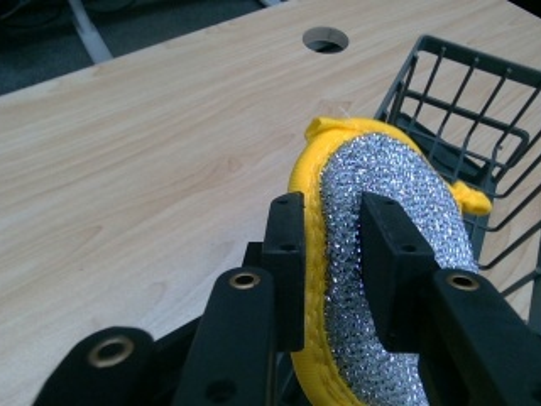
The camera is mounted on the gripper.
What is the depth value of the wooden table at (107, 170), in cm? About 29.1 centimeters from the camera.
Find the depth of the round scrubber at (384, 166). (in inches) Estimated at 4.5 inches.
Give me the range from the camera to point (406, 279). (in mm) Approximately 73 millimeters.
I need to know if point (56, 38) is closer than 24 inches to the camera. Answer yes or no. No.
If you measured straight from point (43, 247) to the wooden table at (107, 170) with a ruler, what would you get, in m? Roughly 0.071 meters in a straight line.
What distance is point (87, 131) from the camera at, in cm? Estimated at 31.3 centimeters.
